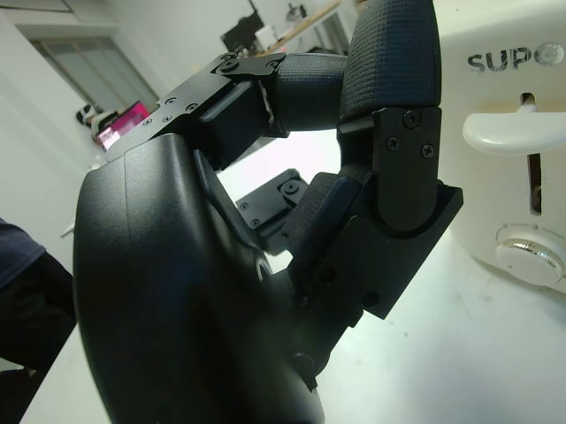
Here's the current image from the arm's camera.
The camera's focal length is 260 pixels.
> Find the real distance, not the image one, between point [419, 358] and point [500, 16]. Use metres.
about 0.163 metres
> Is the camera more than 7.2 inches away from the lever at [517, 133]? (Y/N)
N
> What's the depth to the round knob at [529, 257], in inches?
about 4.5 inches
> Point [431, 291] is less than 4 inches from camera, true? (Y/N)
N
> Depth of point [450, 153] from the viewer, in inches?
about 5.0 inches
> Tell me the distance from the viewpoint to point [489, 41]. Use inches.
about 3.3 inches
